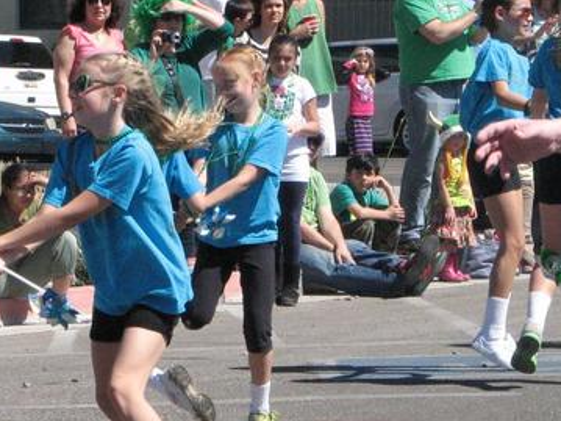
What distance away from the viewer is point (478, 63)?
30.5ft

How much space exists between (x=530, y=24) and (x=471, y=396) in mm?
2552

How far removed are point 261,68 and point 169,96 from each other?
2.53 metres

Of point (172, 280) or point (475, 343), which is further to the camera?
point (475, 343)

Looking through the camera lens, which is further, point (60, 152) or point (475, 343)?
point (475, 343)

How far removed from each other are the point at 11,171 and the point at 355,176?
3483 millimetres

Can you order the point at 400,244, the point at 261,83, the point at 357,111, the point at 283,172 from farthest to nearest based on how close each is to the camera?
the point at 357,111, the point at 400,244, the point at 283,172, the point at 261,83

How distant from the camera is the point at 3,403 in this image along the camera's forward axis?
842 cm

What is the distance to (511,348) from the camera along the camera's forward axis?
8869 millimetres

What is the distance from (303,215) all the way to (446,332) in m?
2.06

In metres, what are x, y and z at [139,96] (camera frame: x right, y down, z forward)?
(-0.50, -0.41, 6.26)

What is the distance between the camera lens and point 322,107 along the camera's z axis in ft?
40.7

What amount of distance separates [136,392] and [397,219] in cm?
763

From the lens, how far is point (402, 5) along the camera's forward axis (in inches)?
462

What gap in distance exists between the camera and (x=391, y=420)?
788 cm

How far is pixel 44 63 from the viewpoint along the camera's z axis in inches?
1039

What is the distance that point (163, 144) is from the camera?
6401 millimetres

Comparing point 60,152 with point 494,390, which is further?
point 494,390

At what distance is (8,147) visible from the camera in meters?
21.4

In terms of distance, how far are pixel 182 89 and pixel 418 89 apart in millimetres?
2278

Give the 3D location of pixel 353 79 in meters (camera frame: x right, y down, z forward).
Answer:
(0.91, -1.62, 21.65)

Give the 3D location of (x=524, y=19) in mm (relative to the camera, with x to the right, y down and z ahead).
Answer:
(1319, -1032, 9520)

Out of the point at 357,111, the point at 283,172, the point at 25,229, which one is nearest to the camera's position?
the point at 25,229
